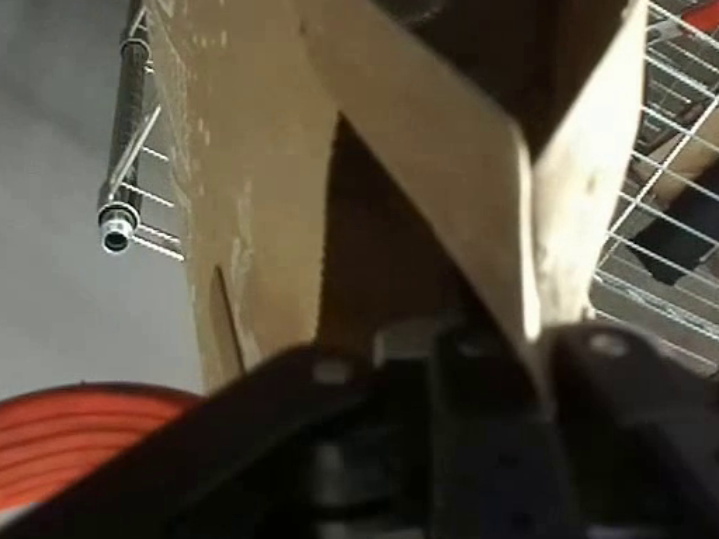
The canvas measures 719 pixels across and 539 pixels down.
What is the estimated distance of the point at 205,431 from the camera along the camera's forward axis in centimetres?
11.0

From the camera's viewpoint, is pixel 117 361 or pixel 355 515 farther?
pixel 117 361

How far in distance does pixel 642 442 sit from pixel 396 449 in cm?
2.9

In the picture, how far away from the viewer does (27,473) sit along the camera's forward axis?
0.195 metres

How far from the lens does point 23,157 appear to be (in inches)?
36.26

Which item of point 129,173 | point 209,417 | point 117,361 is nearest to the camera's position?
point 209,417

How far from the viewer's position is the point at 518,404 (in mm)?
118

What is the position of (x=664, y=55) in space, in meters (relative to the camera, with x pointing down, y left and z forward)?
(-0.204, -0.288, 0.982)

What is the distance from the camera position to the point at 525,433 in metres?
0.105

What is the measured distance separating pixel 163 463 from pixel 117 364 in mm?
720

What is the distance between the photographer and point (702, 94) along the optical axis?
1.010 metres

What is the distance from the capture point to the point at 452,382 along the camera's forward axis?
123 millimetres

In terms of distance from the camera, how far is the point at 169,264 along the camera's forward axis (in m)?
0.968

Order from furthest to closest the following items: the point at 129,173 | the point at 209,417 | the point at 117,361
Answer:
the point at 117,361 → the point at 129,173 → the point at 209,417

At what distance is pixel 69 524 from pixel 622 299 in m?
1.103

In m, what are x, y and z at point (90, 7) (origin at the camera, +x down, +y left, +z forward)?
(-0.340, 0.350, 1.305)

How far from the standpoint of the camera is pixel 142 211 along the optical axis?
752 mm

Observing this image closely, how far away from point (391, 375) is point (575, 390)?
2.2cm

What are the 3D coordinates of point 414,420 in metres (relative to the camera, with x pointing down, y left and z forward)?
(0.018, -0.006, 0.124)

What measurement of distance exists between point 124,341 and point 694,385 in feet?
2.432

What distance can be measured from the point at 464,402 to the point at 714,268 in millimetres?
1085

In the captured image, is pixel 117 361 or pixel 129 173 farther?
pixel 117 361
